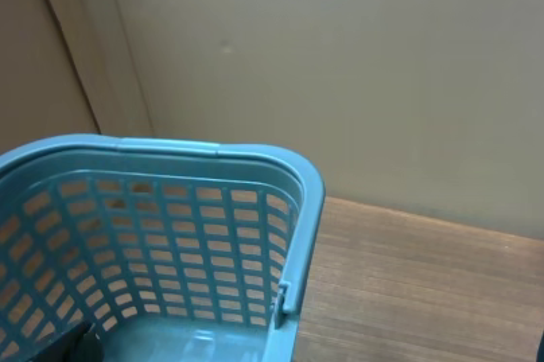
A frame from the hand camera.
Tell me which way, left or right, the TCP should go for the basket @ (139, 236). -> Left, judging by the image.
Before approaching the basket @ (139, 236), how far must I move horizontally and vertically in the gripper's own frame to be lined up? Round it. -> Move the gripper 19 cm to the left and 18 cm down.
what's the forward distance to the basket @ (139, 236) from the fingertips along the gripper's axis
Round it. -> I'd say 32 cm.
